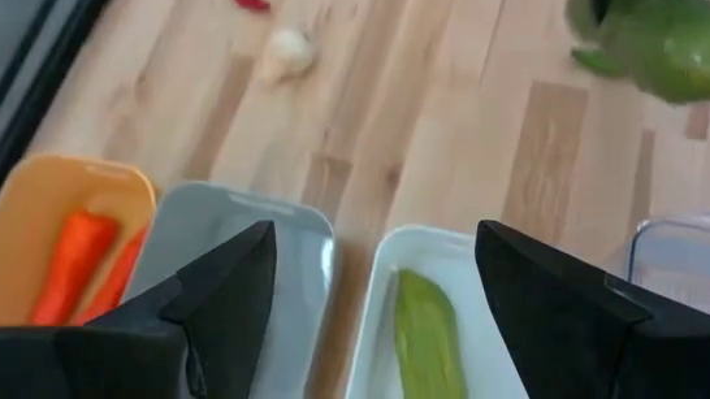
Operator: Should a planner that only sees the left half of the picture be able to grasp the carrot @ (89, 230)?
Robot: yes
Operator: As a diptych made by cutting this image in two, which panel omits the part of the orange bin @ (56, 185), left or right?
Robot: right
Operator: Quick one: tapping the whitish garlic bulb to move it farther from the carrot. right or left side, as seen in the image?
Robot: left
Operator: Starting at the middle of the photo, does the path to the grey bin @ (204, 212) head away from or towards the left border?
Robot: towards
